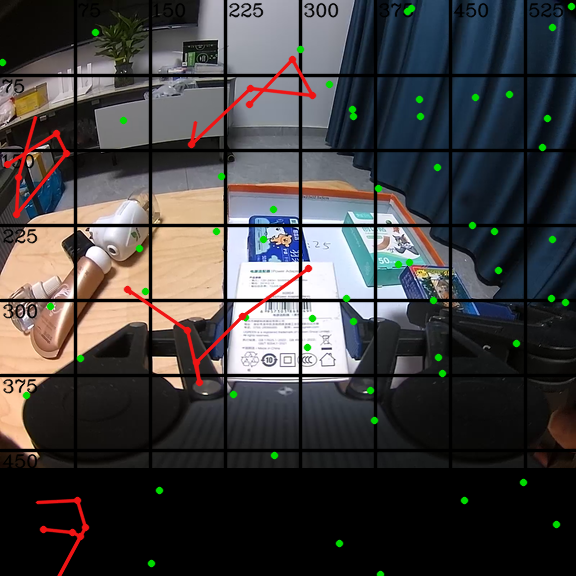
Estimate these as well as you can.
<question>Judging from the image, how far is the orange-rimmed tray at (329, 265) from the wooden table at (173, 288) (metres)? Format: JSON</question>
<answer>{"estimate_m": 0.173}</answer>
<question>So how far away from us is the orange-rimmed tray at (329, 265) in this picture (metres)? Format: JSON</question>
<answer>{"estimate_m": 0.163}</answer>
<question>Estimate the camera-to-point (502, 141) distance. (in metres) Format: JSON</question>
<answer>{"estimate_m": 0.705}</answer>
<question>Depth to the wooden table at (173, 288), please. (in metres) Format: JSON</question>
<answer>{"estimate_m": 0.256}</answer>
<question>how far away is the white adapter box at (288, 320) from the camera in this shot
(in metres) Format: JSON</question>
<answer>{"estimate_m": 0.135}</answer>
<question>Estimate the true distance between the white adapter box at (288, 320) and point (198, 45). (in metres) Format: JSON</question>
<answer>{"estimate_m": 1.548}</answer>
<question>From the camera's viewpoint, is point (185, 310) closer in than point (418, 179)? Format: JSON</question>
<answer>{"estimate": true}</answer>
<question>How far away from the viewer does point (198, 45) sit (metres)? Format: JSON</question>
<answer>{"estimate_m": 1.090}</answer>
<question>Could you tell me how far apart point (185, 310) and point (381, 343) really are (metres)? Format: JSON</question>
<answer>{"estimate_m": 0.204}</answer>
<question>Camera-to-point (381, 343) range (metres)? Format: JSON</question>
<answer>{"estimate_m": 0.083}</answer>
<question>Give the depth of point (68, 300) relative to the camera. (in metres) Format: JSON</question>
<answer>{"estimate_m": 0.191}</answer>
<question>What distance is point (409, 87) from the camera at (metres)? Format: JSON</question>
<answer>{"estimate_m": 1.036}</answer>
